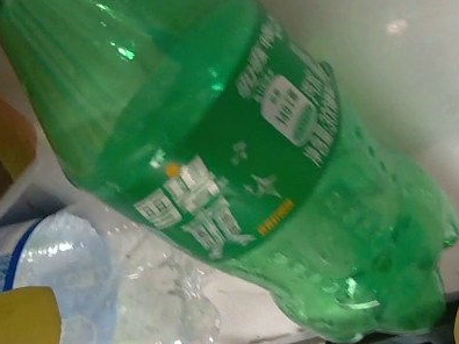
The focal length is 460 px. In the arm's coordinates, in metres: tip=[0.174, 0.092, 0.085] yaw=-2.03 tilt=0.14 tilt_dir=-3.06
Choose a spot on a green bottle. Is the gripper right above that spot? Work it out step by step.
Green bottle: at (232, 136)
Going straight down, the gripper lands at: (255, 262)
Error right in the image ≈ -0.005 m
Error up in the image ≈ 0.032 m
Image right, in the arm's axes = (cos(yaw), sin(yaw)) = (cos(-2.03), sin(-2.03)) = (-0.443, -0.896)
Image up, in the arm's axes = (-sin(yaw), cos(yaw)) = (0.896, -0.443)
Move = error right · image right + error up · image up = -0.005 · (-0.443, -0.896) + 0.032 · (0.896, -0.443) = (0.031, -0.010) m
New position = tip + move = (0.174, 0.092) + (0.031, -0.010) = (0.205, 0.082) m
Distance to move = √(0.031² + (-0.010)²) = 0.033 m
Lined up (within 0.02 m)? 0.033 ≥ 0.02, so no
